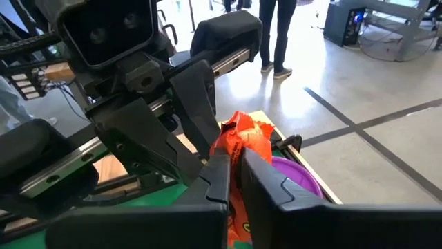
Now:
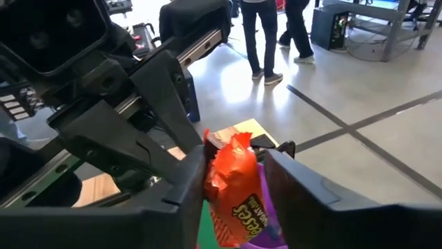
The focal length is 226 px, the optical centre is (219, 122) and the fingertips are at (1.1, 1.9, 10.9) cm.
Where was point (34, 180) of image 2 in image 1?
[60, 164]
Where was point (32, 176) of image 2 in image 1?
[59, 161]
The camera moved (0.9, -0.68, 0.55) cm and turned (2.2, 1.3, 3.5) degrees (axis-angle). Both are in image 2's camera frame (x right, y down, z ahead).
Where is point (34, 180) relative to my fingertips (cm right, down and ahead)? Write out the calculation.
Same point in image 1: (60, 164)
Lens distortion: too large to triangulate
Depth ≈ 12.7 cm
Right of the camera ≈ -10.6 cm
Down from the camera ≈ 3.3 cm
Offset = (right, down, depth) - fingertips = (-10.6, 3.3, 12.7) - (1.1, 1.9, 10.9) = (-11.7, 1.4, 1.8) cm
Between the fingers? no
